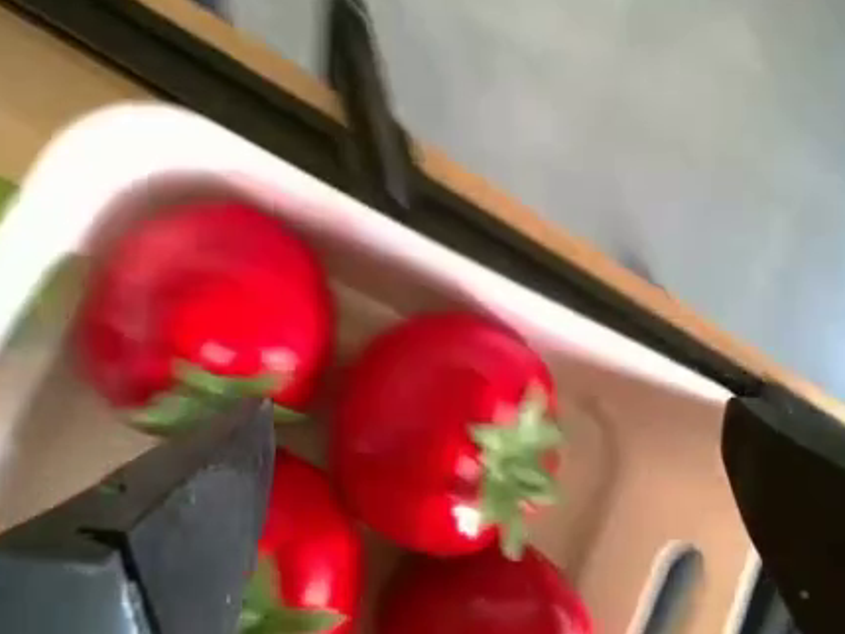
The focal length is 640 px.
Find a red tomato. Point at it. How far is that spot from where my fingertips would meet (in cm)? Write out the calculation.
Where the fingertips would meet: pixel (508, 436), depth ≈ 10.9 cm
Red tomato: pixel (444, 438), depth ≈ 17.3 cm
Forward = object depth − fingertip depth = 17.3 − 10.9 = 6.4 cm
Right of the fingertips ≈ -1.1 cm
Down from the fingertips ≈ 1.1 cm
Total distance = √(forward² + right² + down²) = √(6.4² + (-1.1)² + 1.1²) = 6.6 cm
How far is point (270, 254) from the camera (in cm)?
16.7
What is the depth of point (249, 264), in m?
0.165
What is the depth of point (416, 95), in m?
1.121
